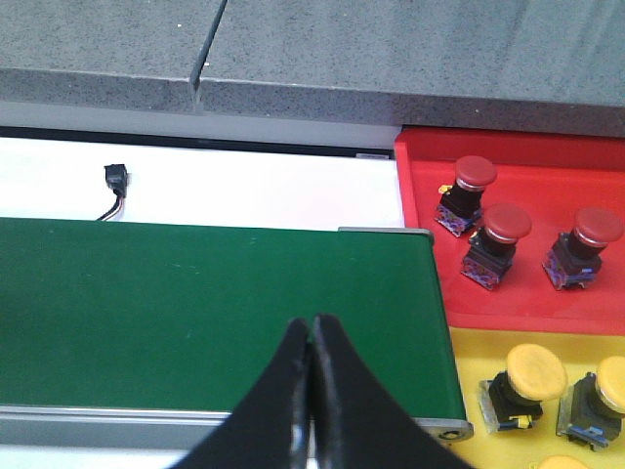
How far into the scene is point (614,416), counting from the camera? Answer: approximately 311 mm
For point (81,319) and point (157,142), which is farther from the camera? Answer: point (157,142)
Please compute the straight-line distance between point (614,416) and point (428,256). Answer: approximately 157 mm
